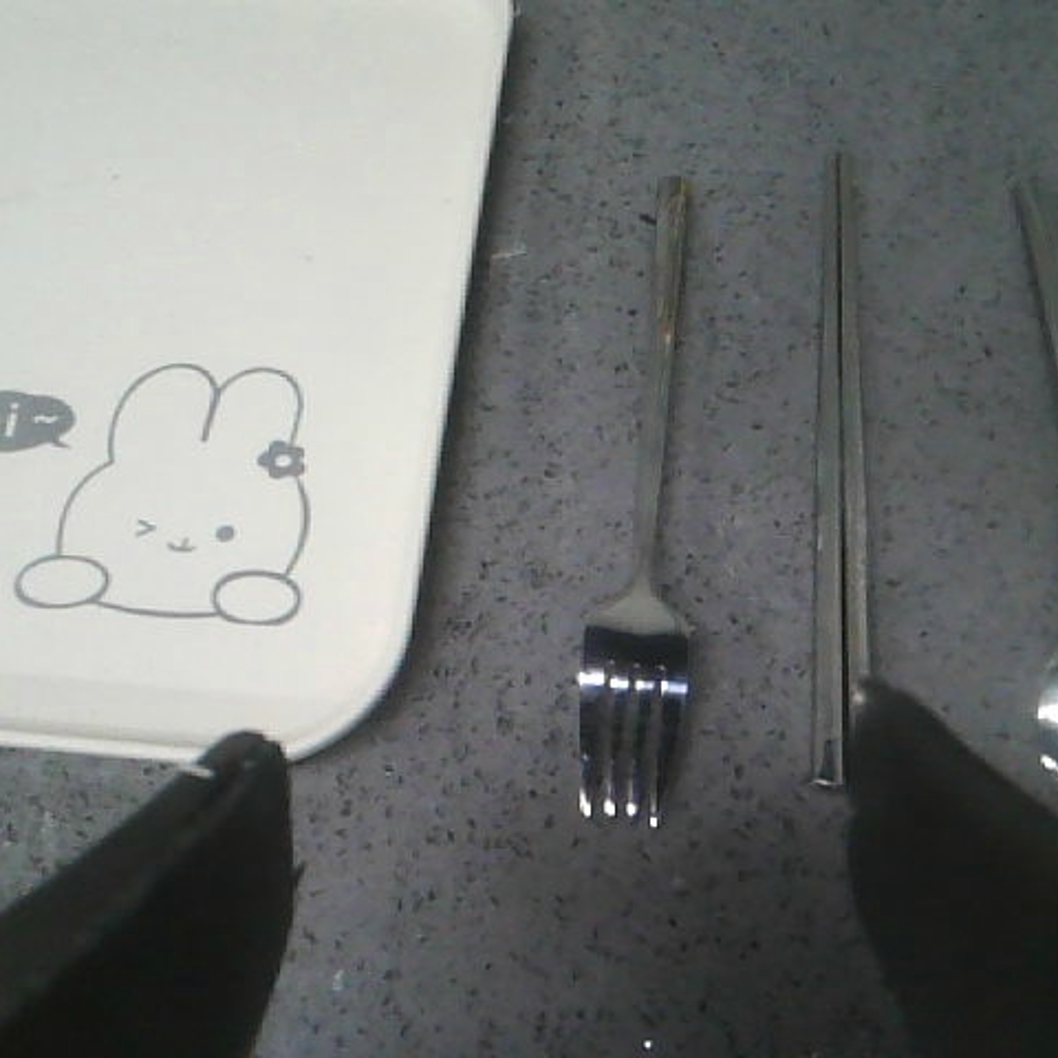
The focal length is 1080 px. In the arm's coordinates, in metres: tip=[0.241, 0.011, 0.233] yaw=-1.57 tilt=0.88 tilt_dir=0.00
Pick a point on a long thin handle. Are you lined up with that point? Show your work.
Long thin handle: pixel (673, 197)
Spot straight below the gripper: (586, 961)
Error right in the image ≈ 0.031 m
Error up in the image ≈ 0.204 m
Image right, in the arm's axes = (cos(yaw), sin(yaw)) = (cos(-1.57), sin(-1.57)) = (0.001, -1.000)
Image up, in the arm's axes = (-sin(yaw), cos(yaw)) = (1.000, 0.001)
Move = error right × image right + error up × image up = 0.031 × (0.001, -1.000) + 0.204 × (1.000, 0.001) = (0.204, -0.031) m
Goal = tip + move = (0.241, 0.011) + (0.204, -0.031) = (0.445, -0.020) m
Distance to move = √(0.204² + (-0.031)²) = 0.206 m
Lined up (within 0.02 m)? 0.206 ≥ 0.02, so no
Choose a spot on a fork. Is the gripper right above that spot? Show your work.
Fork: pixel (633, 682)
Spot straight below the gripper: (586, 961)
Error right in the image ≈ 0.013 m
Error up in the image ≈ 0.057 m
Image right, in the arm's axes = (cos(yaw), sin(yaw)) = (cos(-1.57), sin(-1.57)) = (0.001, -1.000)
Image up, in the arm's axes = (-sin(yaw), cos(yaw)) = (1.000, 0.001)
Move = error right × image right + error up × image up = 0.013 × (0.001, -1.000) + 0.057 × (1.000, 0.001) = (0.057, -0.013) m
Goal = tip + move = (0.241, 0.011) + (0.057, -0.013) = (0.298, -0.002) m
Distance to move = √(0.057² + (-0.013)²) = 0.058 m
Lined up (within 0.02 m)? 0.058 ≥ 0.02, so no
